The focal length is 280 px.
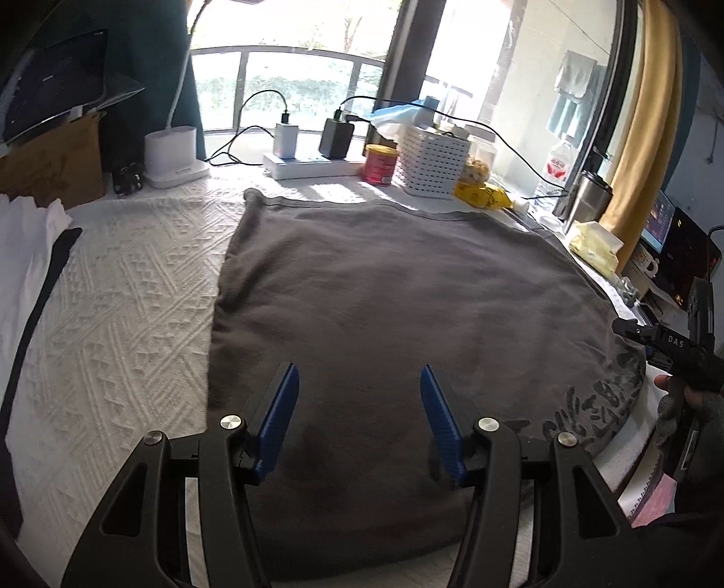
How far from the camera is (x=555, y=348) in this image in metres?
0.218

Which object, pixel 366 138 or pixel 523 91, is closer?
pixel 366 138

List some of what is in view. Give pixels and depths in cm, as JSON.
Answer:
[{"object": "dark grey garment", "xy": [398, 308], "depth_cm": 21.3}, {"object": "white textured tablecloth", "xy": [121, 308], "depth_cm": 15.3}, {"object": "white basket", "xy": [431, 164], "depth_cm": 39.4}]

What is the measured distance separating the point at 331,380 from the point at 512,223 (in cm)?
45.5

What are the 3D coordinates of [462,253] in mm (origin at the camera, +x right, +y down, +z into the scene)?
(116, -51, 294)

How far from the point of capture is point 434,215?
35.9 cm

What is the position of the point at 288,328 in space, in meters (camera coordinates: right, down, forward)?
(-0.045, 0.019, 0.173)

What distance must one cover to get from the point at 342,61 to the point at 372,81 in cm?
26.2

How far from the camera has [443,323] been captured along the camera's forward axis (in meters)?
0.214

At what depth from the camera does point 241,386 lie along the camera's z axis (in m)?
0.140

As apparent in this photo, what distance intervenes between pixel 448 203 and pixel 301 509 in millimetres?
463

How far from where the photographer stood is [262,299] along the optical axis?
18.9 cm

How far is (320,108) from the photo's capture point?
1567 mm

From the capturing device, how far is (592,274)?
15.01 inches

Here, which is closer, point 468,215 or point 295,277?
point 295,277

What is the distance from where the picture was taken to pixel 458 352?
0.643 ft

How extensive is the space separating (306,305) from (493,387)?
0.479ft

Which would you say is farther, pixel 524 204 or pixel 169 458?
pixel 524 204
